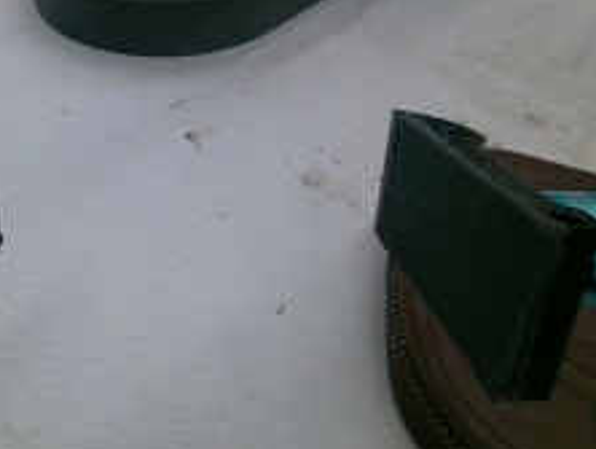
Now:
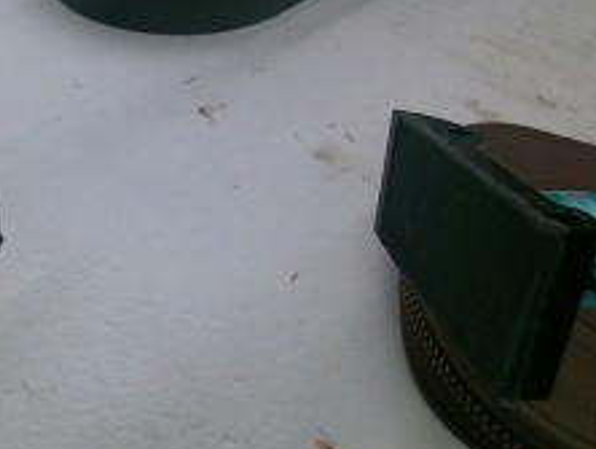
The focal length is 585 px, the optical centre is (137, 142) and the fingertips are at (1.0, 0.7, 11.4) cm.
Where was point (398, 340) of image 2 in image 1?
[385, 374]
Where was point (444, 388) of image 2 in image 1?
[427, 425]
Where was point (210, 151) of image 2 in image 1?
[197, 179]
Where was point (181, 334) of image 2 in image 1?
[166, 372]
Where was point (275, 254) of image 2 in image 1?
[261, 285]
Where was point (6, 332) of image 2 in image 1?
out of view
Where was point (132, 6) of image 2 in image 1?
[120, 28]
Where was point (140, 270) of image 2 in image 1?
[126, 305]
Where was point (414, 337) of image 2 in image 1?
[397, 367]
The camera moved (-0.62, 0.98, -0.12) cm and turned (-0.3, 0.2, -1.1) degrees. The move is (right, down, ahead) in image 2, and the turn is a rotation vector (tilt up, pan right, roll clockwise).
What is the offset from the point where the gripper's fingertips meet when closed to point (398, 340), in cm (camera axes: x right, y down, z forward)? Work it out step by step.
In image 1: (385, 374)
Lens distortion: small
With the camera's turn undone = (385, 374) rotated by (0.3, -0.2, 1.1) degrees = (378, 375)
Parallax in y = 375 - 340 = 35 px
Pixels from centre = 375 - 142 = 233 px
Depth = (focal length · move down - pixels from centre · move ahead) / parallax = (585 · 0.98 - 233 · (-0.12)) / 35 = (573.3 - (-27.96)) / 35 = 601.26 / 35 = 17.2 cm
Right of the camera = (x - centre x) · depth / focal length = (398 - 137) · 17.2 / 585 = 7.7 cm
Down from the camera = (y - centre y) · depth / focal length = (340 - 142) · 17.2 / 585 = 5.8 cm
Offset = (right, down, depth) - fingertips = (7.7, 5.8, 17.2) - (1.0, 0.7, 11.4) = (6.7, 5.1, 5.8) cm
Would the fingertips close on that exact spot? no
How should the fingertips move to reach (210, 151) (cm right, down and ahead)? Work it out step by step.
In image 1: (197, 179)
Lens distortion: small
With the camera's turn undone = (197, 179) rotated by (0.3, -0.2, 1.1) degrees = (194, 177)
Parallax in y = 177 - 151 = 26 px
Pixels from centre = 177 - 142 = 35 px
Depth = (focal length · move down - pixels from centre · move ahead) / parallax = (585 · 0.98 - 35 · (-0.12)) / 26 = (573.3 - (-4.2)) / 26 = 577.5 / 26 = 22.2 cm
Right of the camera = (x - centre x) · depth / focal length = (210 - 137) · 22.2 / 585 = 2.8 cm
Down from the camera = (y - centre y) · depth / focal length = (151 - 142) · 22.2 / 585 = 0.3 cm
Offset = (right, down, depth) - fingertips = (2.8, 0.3, 22.2) - (1.0, 0.7, 11.4) = (1.8, -0.4, 10.8) cm
Would the fingertips close on that exact spot? no
